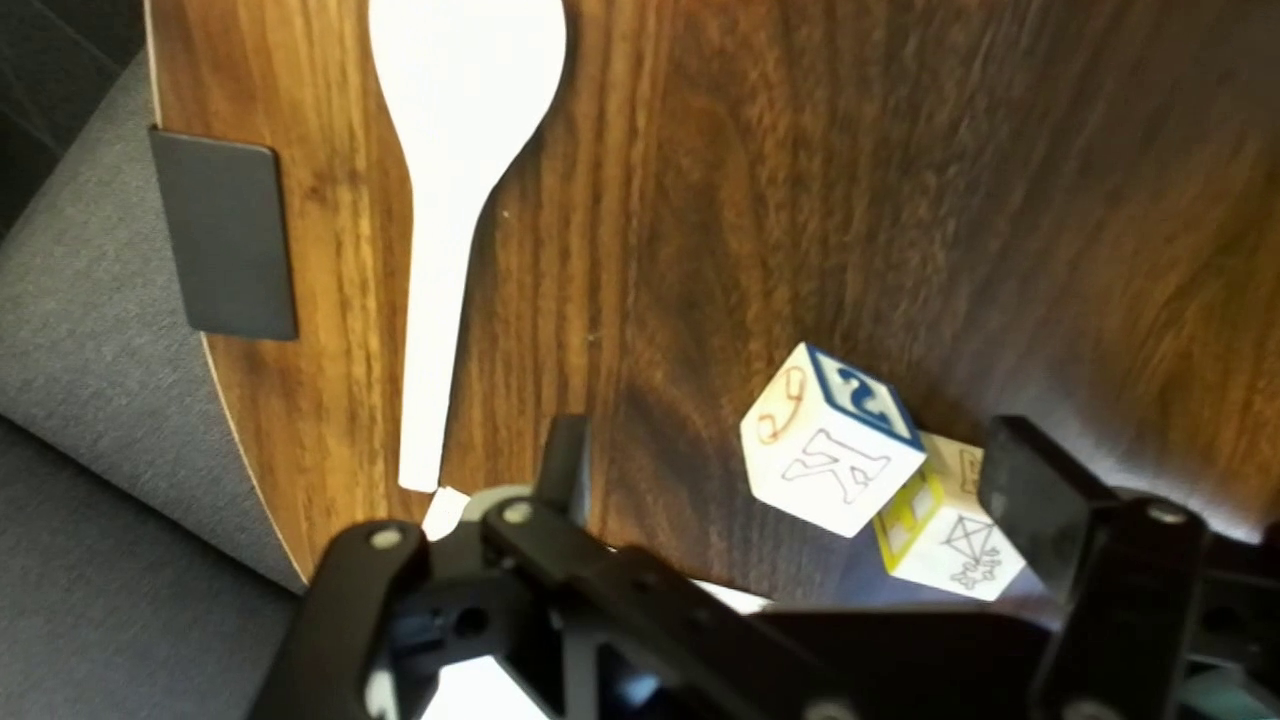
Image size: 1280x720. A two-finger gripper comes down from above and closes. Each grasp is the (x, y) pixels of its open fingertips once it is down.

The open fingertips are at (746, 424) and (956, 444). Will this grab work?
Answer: No

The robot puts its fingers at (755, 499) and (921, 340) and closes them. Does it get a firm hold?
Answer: Yes

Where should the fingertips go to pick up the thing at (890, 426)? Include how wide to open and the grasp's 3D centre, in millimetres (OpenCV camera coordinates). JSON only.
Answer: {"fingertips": [[751, 512], [898, 301]], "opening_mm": 73, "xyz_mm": [45, 14, 190]}

